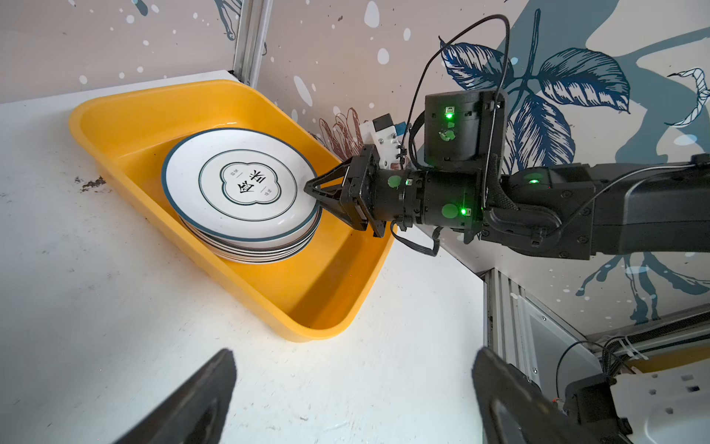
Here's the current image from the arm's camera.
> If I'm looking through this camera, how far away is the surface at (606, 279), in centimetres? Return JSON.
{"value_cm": 49.8}
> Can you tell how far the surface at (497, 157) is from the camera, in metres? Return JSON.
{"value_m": 0.205}
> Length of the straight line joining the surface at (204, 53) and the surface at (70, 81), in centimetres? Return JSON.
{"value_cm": 21.6}
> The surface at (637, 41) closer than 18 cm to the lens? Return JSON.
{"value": false}
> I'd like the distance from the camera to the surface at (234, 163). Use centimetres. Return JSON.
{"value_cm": 33.4}
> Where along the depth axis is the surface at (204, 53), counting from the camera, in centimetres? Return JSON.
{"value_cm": 49.0}
